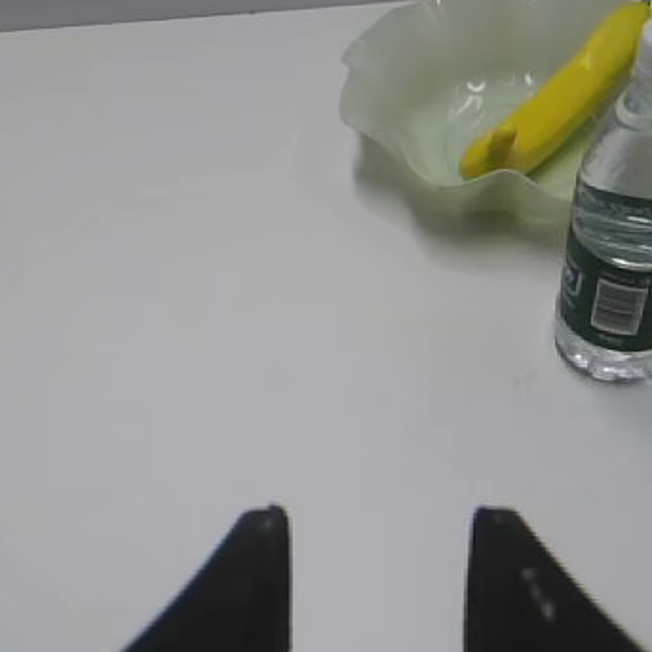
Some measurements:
Q: How far the fingers are from the bottle? In centimetres, please.
A: 28.2 centimetres
